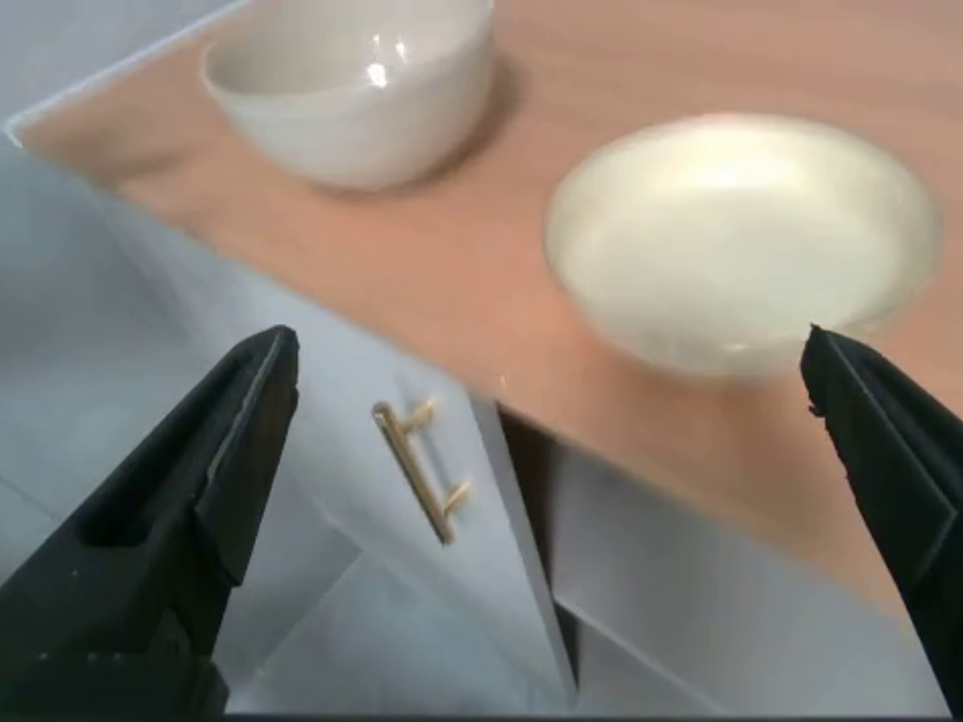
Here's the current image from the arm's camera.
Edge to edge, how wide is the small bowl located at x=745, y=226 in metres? 0.149 metres
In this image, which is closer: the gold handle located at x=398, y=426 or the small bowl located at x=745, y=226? the small bowl
